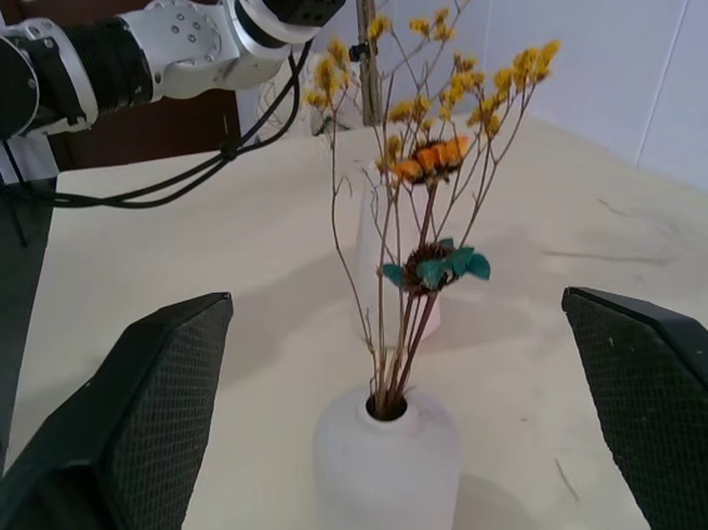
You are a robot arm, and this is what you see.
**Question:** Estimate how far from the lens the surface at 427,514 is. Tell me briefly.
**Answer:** Approximately 8.6 inches.

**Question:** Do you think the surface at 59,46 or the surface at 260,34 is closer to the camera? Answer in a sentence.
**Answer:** The surface at 59,46 is nearer.

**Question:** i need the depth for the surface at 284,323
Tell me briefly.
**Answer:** About 16.9 inches.

